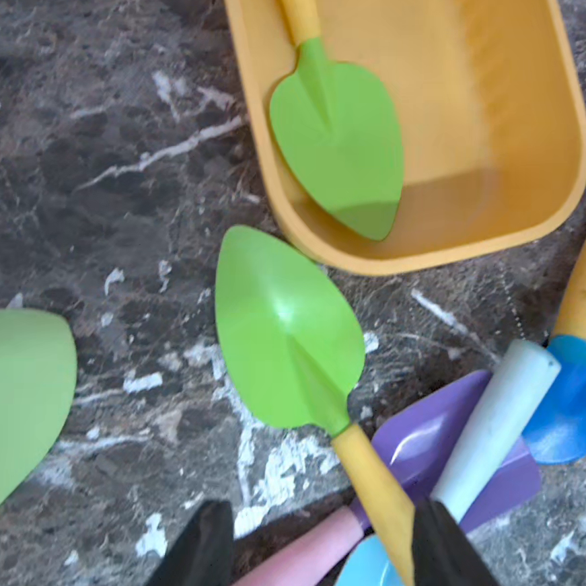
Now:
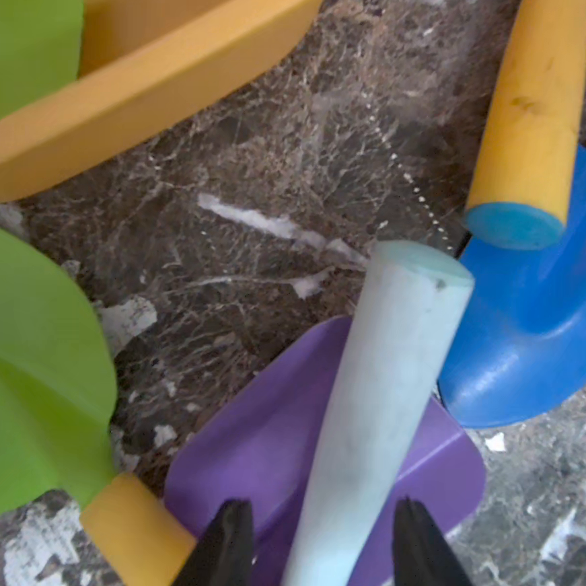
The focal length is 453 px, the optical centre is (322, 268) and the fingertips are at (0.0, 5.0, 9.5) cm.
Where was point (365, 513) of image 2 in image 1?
[484, 475]
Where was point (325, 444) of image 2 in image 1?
[470, 432]
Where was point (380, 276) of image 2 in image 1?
[521, 351]
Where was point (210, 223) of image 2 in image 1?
[415, 305]
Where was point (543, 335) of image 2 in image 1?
[572, 418]
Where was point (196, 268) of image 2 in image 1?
[402, 326]
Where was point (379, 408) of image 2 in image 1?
[508, 415]
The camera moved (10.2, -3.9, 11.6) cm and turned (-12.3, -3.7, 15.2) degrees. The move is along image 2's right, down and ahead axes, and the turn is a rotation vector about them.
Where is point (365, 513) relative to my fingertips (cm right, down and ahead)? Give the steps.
Same point in image 1: (484, 475)
Lens distortion: small
Corrected for the turn = (484, 475) rotated by (12.3, 3.7, -15.2) degrees = (542, 321)
Parallax in y = 321 - 513 = -192 px
Pixels from centre = 321 - 268 = 53 px
Depth = (focal length * move down - pixels from centre * move ahead) / parallax = (453 * (-3.9) - 53 * 11.6) / (-192) = (-1766.7 - 614.8) / (-192) = -2381.5 / (-192) = 12.4 cm
Right of the camera ~ 1.2 cm
Down from the camera ~ 6.3 cm
Offset = (right, down, depth) - fingertips = (1.2, 6.3, 12.4) - (0.0, 5.0, 9.5) = (1.2, 1.3, 2.9) cm
Is that point where the fingertips would close? no
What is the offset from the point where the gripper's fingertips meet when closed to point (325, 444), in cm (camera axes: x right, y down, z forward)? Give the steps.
Same point in image 1: (470, 432)
Lens distortion: small
Corrected for the turn = (470, 432) rotated by (12.3, 3.7, -15.2) degrees = (521, 286)
Parallax in x = 521 - 325 = 196 px
Pixels from centre = 521 - 322 = 199 px
Depth = (focal length * move right - pixels from centre * move ahead) / parallax = (453 * 10.2 - 199 * 11.6) / 196 = (4620.6 - 2308.4) / 196 = 2312.2 / 196 = 11.8 cm
Right of the camera ~ 0.1 cm
Down from the camera ~ 4.3 cm
Offset = (right, down, depth) - fingertips = (0.1, 4.3, 11.8) - (0.0, 5.0, 9.5) = (0.1, -0.7, 2.3) cm
Is that point where the fingertips would close? no
